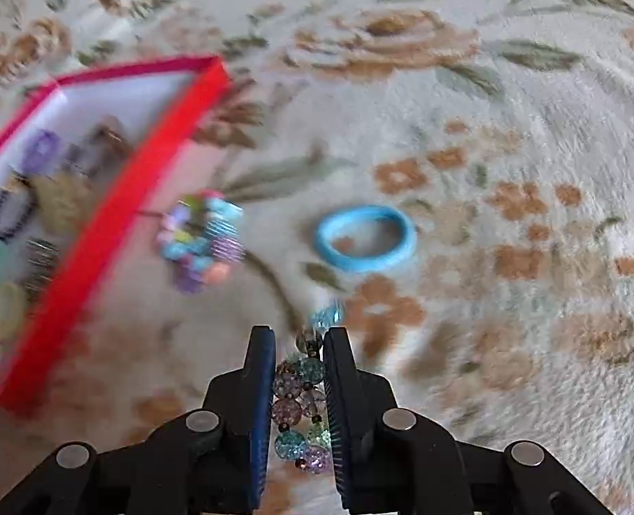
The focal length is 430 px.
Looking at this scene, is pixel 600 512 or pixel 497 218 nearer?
pixel 600 512

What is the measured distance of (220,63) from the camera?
296 mm

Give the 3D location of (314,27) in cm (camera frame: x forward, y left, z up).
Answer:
(31.8, 0.0, 19.1)

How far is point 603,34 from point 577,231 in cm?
20.7

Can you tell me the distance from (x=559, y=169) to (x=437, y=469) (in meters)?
0.167

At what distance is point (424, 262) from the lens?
173mm

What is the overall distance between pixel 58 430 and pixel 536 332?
20.1cm

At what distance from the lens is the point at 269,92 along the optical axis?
0.921ft

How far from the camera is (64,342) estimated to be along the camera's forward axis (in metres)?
0.185

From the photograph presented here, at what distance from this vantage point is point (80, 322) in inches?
7.61

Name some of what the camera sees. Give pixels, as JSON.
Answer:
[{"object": "colourful bead bracelet", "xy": [202, 242]}, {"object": "glittery bead bracelet", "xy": [302, 404]}, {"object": "blue hair tie", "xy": [366, 236]}]

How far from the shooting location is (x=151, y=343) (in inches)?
6.87

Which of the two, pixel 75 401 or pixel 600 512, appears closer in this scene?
pixel 600 512

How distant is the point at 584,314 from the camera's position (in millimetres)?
137

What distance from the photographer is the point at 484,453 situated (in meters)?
0.077

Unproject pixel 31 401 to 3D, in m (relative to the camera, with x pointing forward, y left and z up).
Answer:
(0.165, 0.137, -0.074)

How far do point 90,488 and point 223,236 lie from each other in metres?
0.150

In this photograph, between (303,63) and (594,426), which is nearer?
(594,426)
